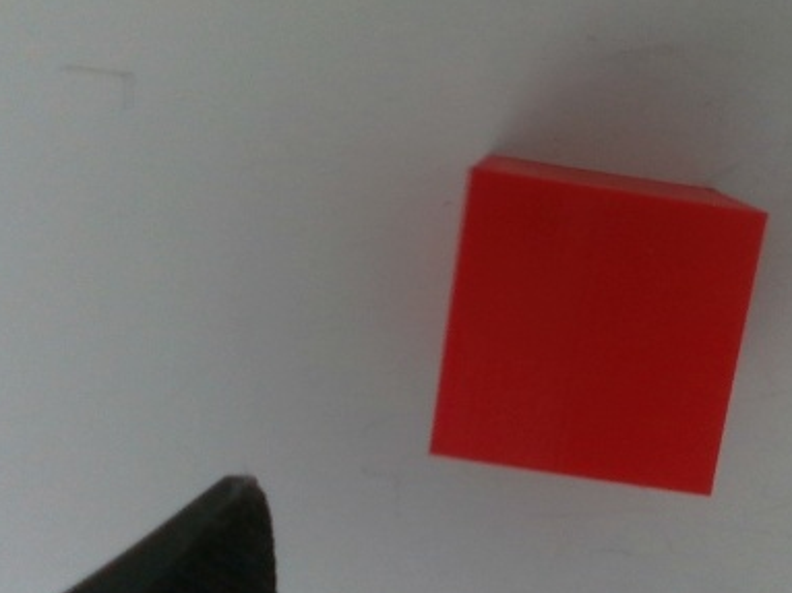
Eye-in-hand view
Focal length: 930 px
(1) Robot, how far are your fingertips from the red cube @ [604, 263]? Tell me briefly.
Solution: Something like 0.051 m.
